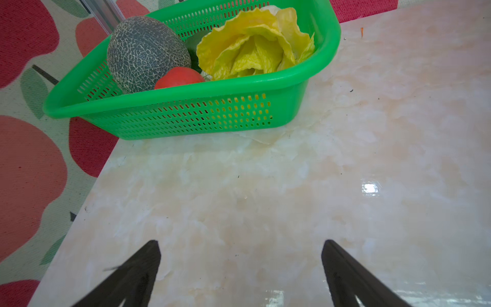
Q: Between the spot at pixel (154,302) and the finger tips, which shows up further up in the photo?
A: The finger tips are further up in the photo.
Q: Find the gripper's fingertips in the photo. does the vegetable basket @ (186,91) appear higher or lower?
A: The vegetable basket @ (186,91) is higher in the photo.
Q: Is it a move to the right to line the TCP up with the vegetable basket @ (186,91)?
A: No
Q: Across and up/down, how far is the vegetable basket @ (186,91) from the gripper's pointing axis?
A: The gripper should go 0.057 m to the left and 0.060 m up.
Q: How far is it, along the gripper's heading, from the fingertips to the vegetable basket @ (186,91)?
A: 0.116 m along the approach axis.
